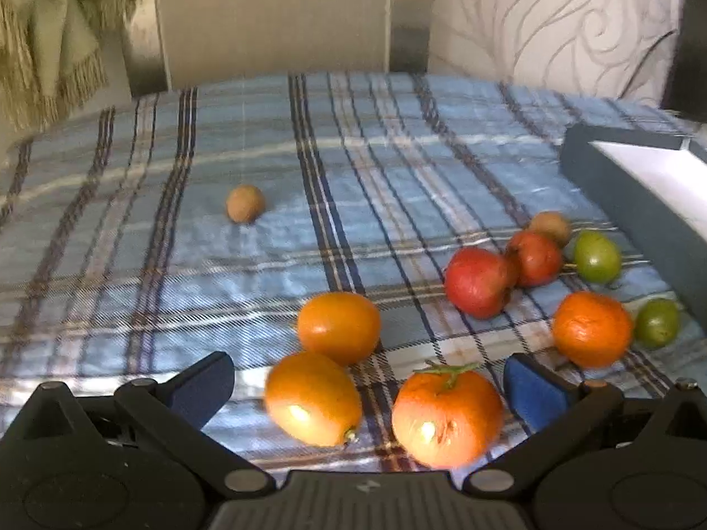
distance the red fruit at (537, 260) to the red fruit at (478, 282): 0.041 m
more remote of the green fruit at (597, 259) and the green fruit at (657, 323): the green fruit at (597, 259)
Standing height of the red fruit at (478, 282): 0.026 m
